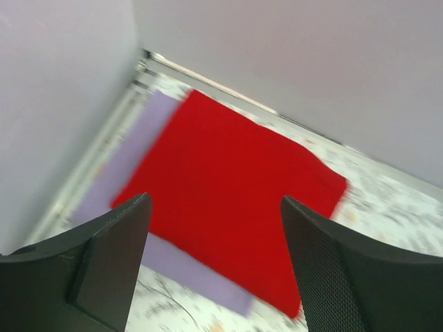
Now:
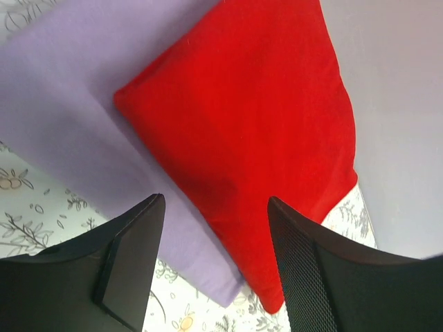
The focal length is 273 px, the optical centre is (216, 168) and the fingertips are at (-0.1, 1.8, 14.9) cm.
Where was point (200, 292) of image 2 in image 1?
[221, 306]
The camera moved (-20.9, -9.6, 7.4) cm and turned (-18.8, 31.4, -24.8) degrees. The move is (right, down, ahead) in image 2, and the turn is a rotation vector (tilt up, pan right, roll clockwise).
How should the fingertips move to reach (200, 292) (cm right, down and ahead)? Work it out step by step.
Same point in image 1: (221, 306)
Lens distortion: small
With the camera's turn undone = (221, 306) rotated by (18.8, -31.4, 24.8) degrees = (19, 177)
Shift in x = 19 - 200 = -181 px
Pixels from centre = 19 - 216 = -197 px
Depth = (focal length · move right - pixels from centre · move ahead) / shift = (273 · (-20.9) - (-197) · 7.4) / (-181) = (-5705.7 - (-1457.8)) / (-181) = -4247.9 / (-181) = 23.5 cm
Right of the camera = (x - centre x) · depth / focal length = (200 - 216) · 23.5 / 273 = -1.4 cm
Down from the camera = (y - centre y) · depth / focal length = (292 - 168) · 23.5 / 273 = 10.7 cm
From the fingertips = (right, down, depth) - fingertips = (-1.4, 10.7, 23.5) - (-0.1, 1.8, 14.9) = (-1.3, 8.9, 8.6) cm
Between the fingers? no
